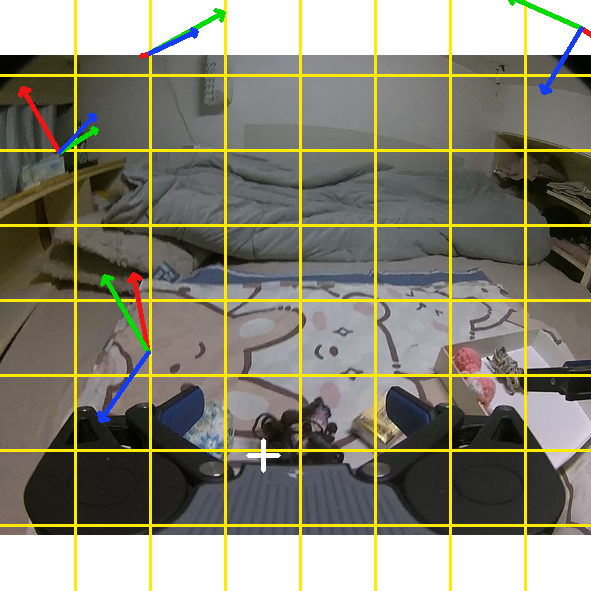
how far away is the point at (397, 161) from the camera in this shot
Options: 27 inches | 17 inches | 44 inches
44 inches
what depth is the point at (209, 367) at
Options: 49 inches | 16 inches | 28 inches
16 inches
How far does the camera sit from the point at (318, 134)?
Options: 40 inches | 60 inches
40 inches
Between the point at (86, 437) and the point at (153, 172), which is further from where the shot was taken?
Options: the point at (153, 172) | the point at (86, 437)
the point at (153, 172)
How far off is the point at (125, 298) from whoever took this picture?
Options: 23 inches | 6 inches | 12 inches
23 inches
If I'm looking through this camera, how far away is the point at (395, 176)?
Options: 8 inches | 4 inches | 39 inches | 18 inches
39 inches
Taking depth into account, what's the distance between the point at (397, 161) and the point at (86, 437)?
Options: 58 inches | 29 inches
58 inches
